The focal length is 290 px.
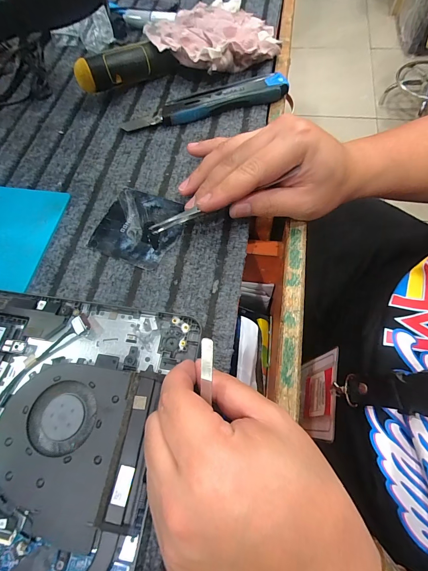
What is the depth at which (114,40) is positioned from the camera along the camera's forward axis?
0.42 m

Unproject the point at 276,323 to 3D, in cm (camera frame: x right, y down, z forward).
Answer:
(6.8, 4.2, 31.8)

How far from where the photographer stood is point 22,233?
0.28 m

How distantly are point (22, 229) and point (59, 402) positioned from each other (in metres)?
0.18

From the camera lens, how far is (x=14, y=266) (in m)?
0.27

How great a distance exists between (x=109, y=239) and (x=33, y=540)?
0.722 feet

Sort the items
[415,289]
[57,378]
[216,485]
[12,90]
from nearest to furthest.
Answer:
[216,485]
[57,378]
[415,289]
[12,90]

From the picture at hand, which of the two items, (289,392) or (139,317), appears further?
(139,317)

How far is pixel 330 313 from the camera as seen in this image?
42.5cm

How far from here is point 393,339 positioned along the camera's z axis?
0.865 feet

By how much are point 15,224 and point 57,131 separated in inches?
5.36

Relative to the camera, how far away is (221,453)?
0.437 feet

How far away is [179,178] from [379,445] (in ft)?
1.00

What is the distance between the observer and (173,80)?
0.38 metres

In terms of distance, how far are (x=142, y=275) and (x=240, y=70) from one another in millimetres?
307

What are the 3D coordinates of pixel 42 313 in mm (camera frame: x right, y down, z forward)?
(-138, 23, 236)

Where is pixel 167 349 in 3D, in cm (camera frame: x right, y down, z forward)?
(-3.6, 4.9, 22.6)

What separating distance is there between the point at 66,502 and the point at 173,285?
162 millimetres

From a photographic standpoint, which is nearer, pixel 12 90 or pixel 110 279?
pixel 110 279

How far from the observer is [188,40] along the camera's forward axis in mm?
360

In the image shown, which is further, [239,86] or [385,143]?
[239,86]

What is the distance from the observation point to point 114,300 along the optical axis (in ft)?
0.82

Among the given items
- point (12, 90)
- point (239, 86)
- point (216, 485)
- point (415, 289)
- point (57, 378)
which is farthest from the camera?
point (12, 90)
